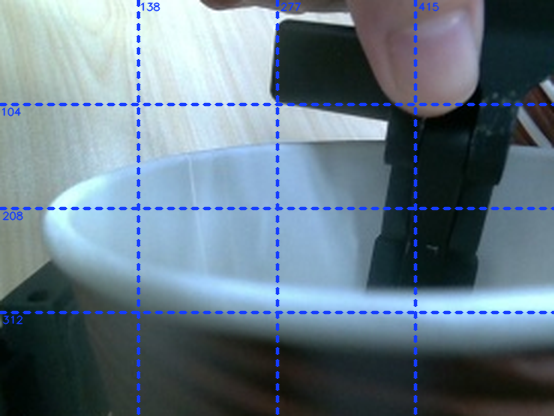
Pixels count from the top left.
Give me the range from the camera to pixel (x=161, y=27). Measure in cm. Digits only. 25.5
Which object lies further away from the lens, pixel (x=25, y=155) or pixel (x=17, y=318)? pixel (x=25, y=155)
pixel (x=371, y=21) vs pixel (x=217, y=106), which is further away pixel (x=217, y=106)
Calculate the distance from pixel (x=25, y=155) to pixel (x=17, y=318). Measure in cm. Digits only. 12.0
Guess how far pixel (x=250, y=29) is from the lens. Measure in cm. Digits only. 30.4
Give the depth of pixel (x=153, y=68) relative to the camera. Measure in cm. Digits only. 23.2
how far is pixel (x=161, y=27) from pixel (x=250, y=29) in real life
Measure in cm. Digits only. 7.1
